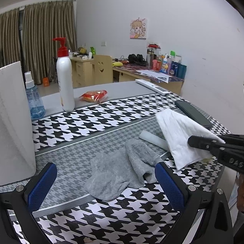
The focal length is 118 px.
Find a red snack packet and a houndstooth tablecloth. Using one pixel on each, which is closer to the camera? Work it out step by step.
Red snack packet: pixel (94, 96), depth ≈ 34.5 cm
Houndstooth tablecloth: pixel (97, 120), depth ≈ 28.3 cm
Comparison: 28.3 < 34.5
Answer: houndstooth tablecloth
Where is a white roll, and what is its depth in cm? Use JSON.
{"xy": [152, 139], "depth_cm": 22.2}
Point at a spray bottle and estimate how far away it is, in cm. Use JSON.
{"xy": [34, 98], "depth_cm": 25.1}
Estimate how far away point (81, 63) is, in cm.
155.8
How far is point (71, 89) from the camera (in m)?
0.276
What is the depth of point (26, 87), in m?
0.233
